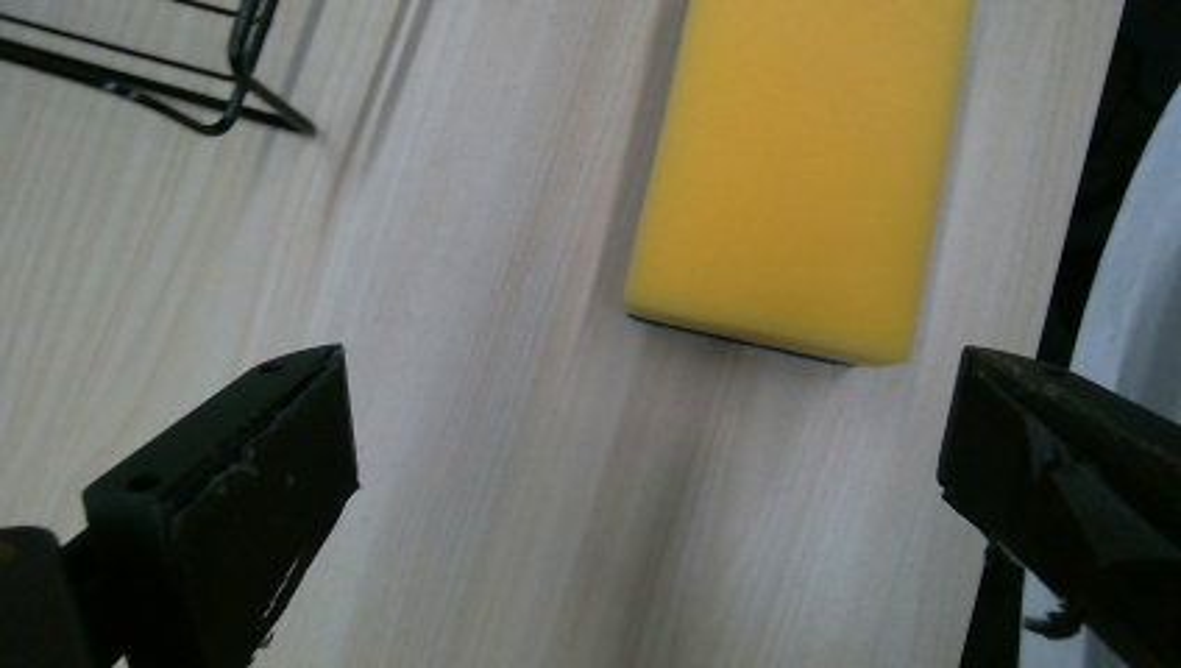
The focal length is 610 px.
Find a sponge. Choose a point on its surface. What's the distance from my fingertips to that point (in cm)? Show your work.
Where the fingertips would meet: at (642, 374), depth: about 11.4 cm
Sponge: at (806, 168), depth: about 14.1 cm
Forward = object depth - fingertip depth = 14.1 - 11.4 = 2.7 cm
Right of the fingertips: about 4.1 cm
Down from the fingertips: about -4.6 cm
Straight-line distance = sqrt(forward^2 + right^2 + down^2) = sqrt(2.7^2 + 4.1^2 + (-4.6)^2) = 6.7 cm
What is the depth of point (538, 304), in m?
0.18
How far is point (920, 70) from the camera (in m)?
0.14
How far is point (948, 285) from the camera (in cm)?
17.3
